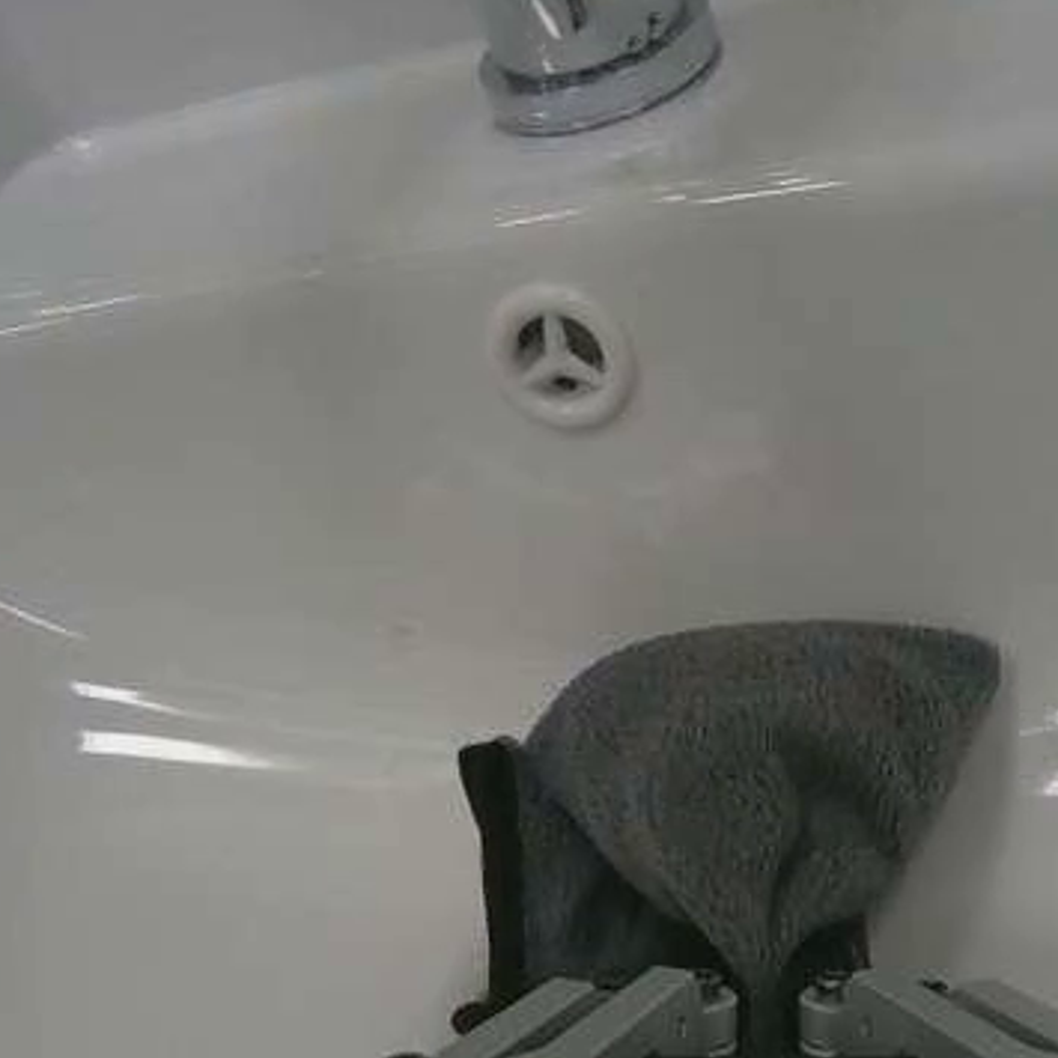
**Question:** How wide is the drain at x=561, y=353 from the gripper's point of view?
**Answer:** approx. 1.1 in

**Question:** hey which is further back, the small dark grey towel at x=725, y=791 or the drain at x=561, y=353
**Answer:** the drain

